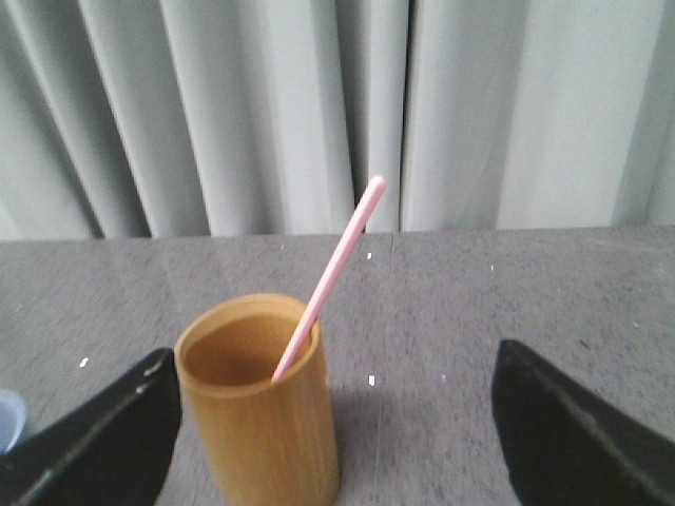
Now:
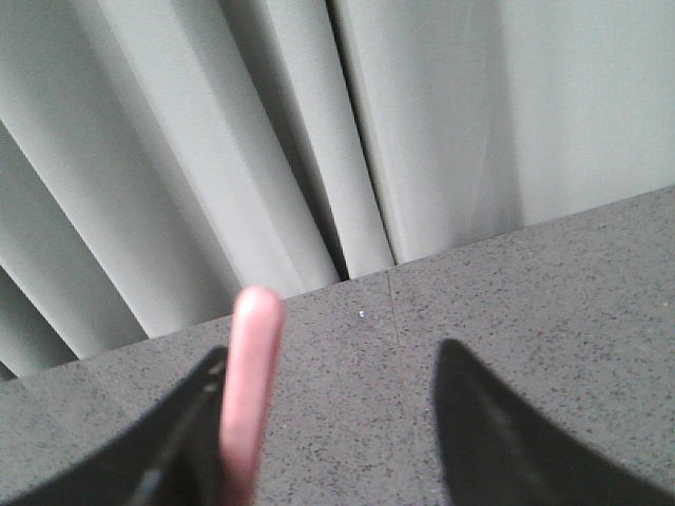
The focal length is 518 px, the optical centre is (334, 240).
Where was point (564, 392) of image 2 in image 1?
[481, 321]
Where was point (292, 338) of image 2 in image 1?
[318, 258]
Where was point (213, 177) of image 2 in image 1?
[296, 135]
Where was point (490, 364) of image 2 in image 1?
[444, 299]
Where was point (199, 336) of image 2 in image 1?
[251, 244]
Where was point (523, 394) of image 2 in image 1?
[458, 317]
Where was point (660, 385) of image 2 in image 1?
[537, 329]
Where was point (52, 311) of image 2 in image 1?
[151, 196]
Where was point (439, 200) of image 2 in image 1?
[441, 194]
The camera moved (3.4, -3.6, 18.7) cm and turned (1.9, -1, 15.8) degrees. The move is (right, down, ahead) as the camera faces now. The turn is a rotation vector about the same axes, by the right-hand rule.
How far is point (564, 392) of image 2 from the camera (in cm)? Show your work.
In image 1: (481, 321)
Lens distortion: small
Corrected for the turn = (481, 321) rotated by (-1.9, 1, -15.8) degrees = (510, 294)
Parallax in y = 294 − 392 = -98 px
Pixels from centre = 294 − 240 = 54 px
Depth = (focal length × move down − pixels from centre × move ahead) / parallax = (518 × (-3.6) − 54 × 18.7) / (-98) = (-1864.8 − 1009.8) / (-98) = -2874.6 / (-98) = 29.3 cm
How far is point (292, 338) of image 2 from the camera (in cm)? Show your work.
In image 1: (318, 258)
Lens distortion: small
Corrected for the turn = (318, 258) rotated by (-1.9, 1, -15.8) degrees = (335, 277)
Parallax in y = 277 − 338 = -61 px
Pixels from centre = 277 − 240 = 37 px
Depth = (focal length × move down − pixels from centre × move ahead) / parallax = (518 × (-3.6) − 37 × 18.7) / (-61) = (-1864.8 − 691.9) / (-61) = -2556.7 / (-61) = 41.9 cm
